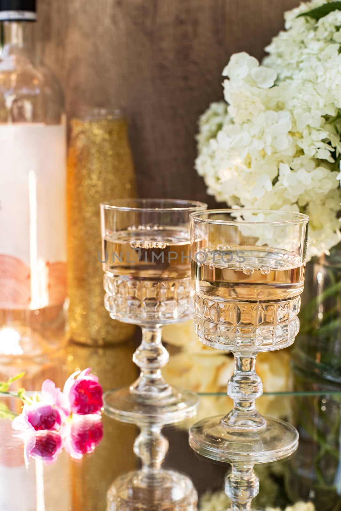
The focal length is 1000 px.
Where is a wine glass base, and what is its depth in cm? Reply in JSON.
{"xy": [243, 441], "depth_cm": 61.6}
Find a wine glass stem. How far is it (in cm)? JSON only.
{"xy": [244, 395], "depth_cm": 62.1}
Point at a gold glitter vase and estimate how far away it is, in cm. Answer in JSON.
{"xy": [84, 233], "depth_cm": 79.3}
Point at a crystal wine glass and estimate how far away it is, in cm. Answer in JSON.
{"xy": [148, 298], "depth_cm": 66.0}
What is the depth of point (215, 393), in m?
0.716
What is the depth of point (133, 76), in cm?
82.7
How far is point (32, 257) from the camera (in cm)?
75.3
